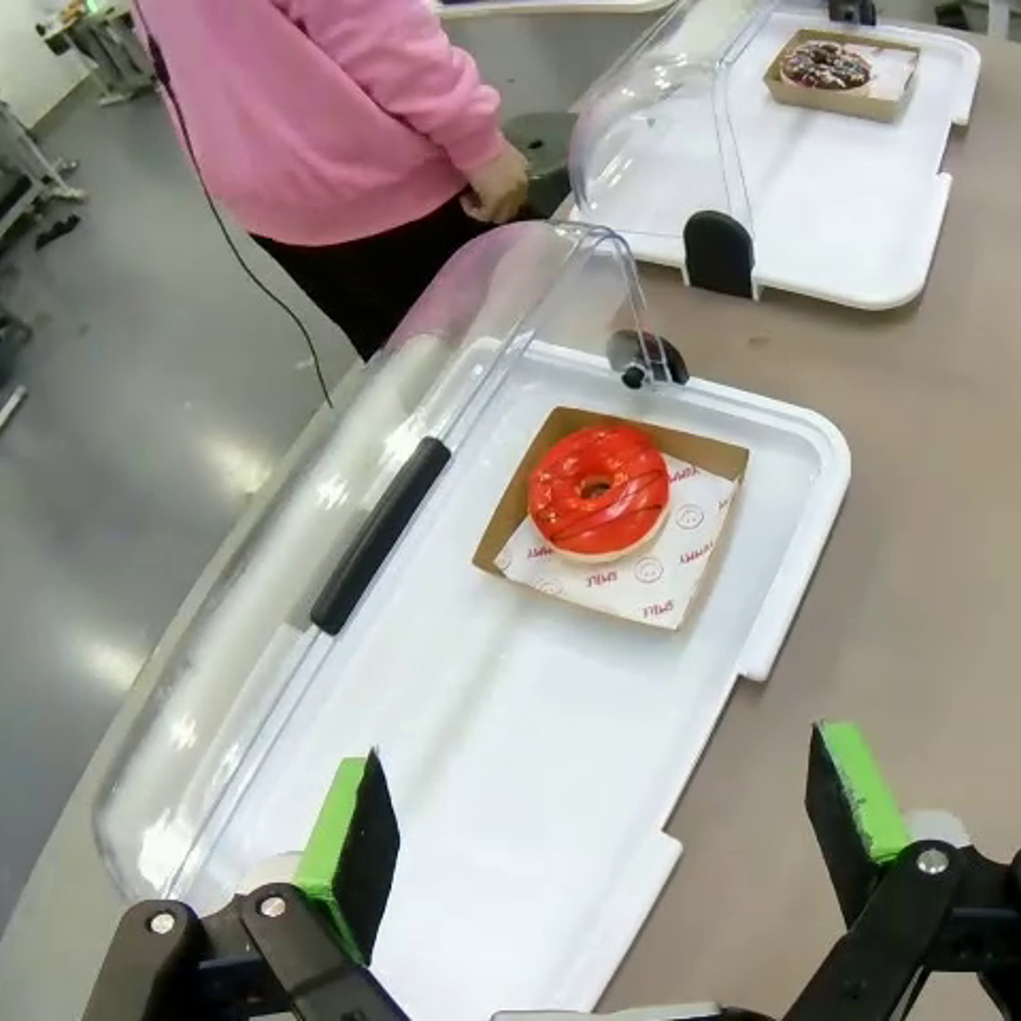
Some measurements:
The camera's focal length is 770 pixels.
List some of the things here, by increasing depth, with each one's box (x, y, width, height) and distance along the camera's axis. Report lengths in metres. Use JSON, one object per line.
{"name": "clear plastic lid", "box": [94, 223, 576, 677], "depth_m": 0.303}
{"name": "white plastic tray", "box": [185, 342, 666, 679], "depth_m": 0.440}
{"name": "brown cardboard box", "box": [472, 406, 277, 175], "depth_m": 0.487}
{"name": "red frosted donut", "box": [528, 425, 142, 137], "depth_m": 0.492}
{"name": "white plastic tray", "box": [574, 13, 407, 298], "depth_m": 0.592}
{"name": "brown cardboard box", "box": [764, 30, 157, 91], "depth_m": 0.614}
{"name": "clear plastic lid", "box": [570, 0, 249, 238], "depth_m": 0.626}
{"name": "chocolate sprinkle donut", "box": [781, 40, 91, 51], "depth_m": 0.650}

